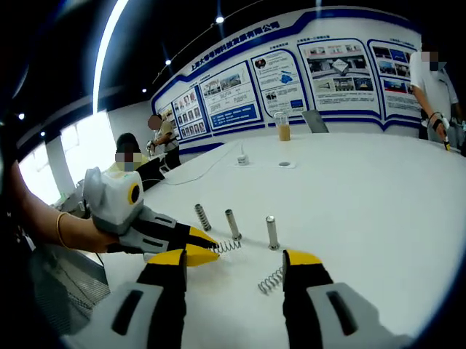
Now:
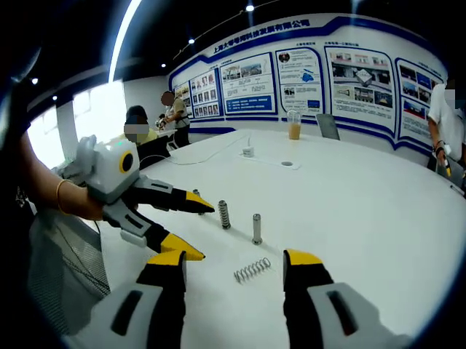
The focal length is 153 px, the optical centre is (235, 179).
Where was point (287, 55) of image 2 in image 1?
[262, 61]
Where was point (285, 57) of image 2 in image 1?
[261, 62]
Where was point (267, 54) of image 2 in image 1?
[243, 63]
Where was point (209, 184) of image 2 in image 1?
[210, 197]
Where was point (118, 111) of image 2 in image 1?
[106, 141]
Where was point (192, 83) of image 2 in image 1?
[175, 104]
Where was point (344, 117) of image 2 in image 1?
[329, 110]
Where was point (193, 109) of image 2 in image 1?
[179, 130]
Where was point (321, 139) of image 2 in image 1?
[312, 135]
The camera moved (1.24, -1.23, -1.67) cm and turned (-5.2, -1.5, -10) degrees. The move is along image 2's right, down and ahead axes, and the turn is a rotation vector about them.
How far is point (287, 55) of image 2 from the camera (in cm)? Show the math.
Match in image 1: (262, 61)
Lens distortion: too large to triangulate
Estimated depth ≈ 158.7 cm
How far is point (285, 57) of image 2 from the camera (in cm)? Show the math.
Match in image 1: (261, 62)
Lens distortion: too large to triangulate
Estimated depth ≈ 161.6 cm
